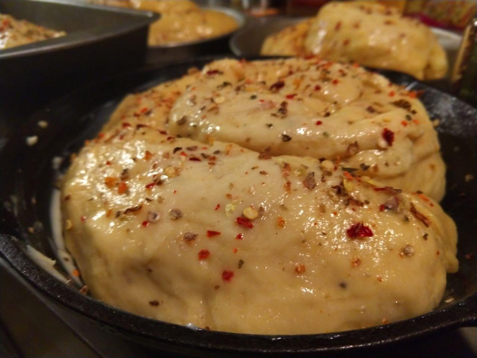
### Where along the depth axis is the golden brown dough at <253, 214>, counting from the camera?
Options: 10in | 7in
10in

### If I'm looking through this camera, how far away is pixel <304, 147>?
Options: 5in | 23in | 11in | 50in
11in

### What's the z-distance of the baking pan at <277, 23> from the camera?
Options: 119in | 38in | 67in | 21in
21in

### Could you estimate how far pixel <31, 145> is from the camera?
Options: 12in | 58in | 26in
12in

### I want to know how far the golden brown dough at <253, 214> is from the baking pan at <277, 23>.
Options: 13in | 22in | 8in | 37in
13in

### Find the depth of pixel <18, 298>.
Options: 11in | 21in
11in

